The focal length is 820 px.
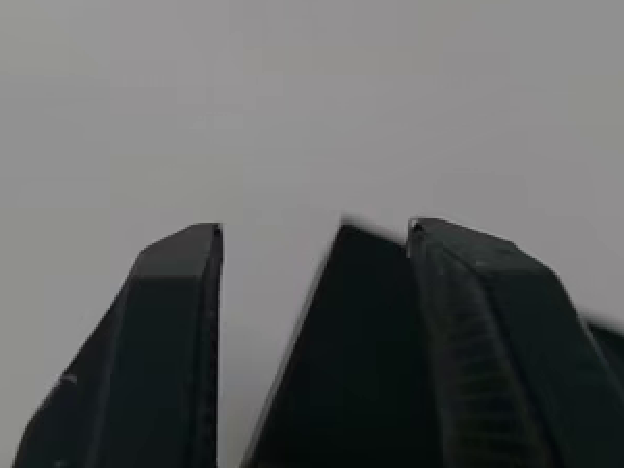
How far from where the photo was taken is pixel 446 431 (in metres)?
0.083

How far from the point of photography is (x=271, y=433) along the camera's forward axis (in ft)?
0.331

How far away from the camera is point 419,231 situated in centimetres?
9.4

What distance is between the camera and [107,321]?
3.01 inches

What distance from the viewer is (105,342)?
74 millimetres

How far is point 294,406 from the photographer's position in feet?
0.339

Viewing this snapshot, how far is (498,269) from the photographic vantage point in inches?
3.12

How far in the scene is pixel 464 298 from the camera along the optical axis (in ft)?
0.259
